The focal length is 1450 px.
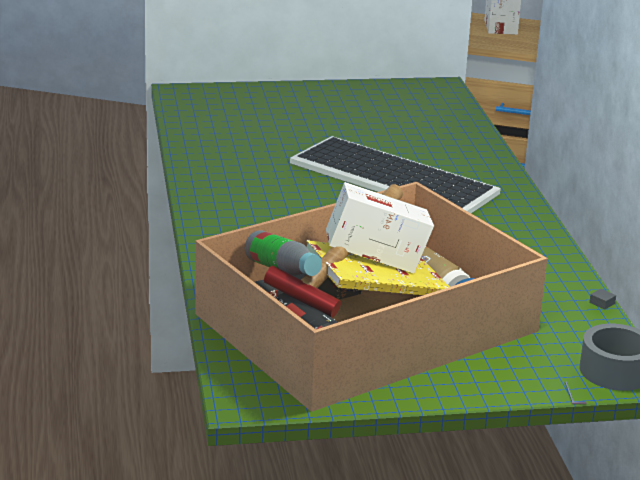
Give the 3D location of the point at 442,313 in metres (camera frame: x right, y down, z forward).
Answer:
(0.166, 0.100, 1.966)

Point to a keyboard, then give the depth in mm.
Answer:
[389,171], 2549 mm

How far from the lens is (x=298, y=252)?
6.533ft

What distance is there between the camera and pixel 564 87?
9.524 ft

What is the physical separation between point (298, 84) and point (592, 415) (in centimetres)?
123.1

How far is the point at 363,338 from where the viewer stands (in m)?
1.896

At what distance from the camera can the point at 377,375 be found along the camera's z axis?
1940mm

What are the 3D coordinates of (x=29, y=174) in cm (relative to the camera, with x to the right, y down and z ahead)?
(-83.7, -18.9, 416.8)

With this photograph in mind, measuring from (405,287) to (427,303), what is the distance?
0.306 ft

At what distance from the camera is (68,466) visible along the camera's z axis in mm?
2921

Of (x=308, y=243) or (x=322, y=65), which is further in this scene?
(x=322, y=65)

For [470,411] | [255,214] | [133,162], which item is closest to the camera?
[470,411]

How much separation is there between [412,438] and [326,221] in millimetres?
999

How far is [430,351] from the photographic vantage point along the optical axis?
6.506 feet

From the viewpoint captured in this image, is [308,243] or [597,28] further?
[597,28]

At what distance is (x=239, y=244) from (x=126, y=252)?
1704 mm

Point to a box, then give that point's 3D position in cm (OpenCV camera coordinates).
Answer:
[379, 228], at (8.4, -1.6, 204.5)

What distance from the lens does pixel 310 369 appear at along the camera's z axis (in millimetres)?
1871

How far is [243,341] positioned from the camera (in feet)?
6.583
